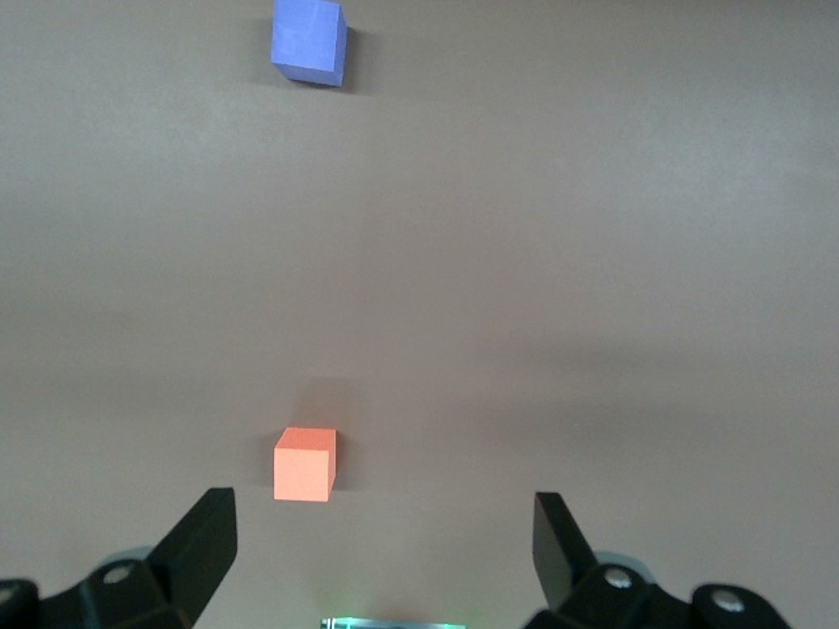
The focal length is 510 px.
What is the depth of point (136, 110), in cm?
53.4
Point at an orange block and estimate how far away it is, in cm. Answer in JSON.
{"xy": [304, 464], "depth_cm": 56.2}
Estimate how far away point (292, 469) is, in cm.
56.3
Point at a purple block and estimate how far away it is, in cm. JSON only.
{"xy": [311, 39], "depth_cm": 48.0}
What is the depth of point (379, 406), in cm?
61.0
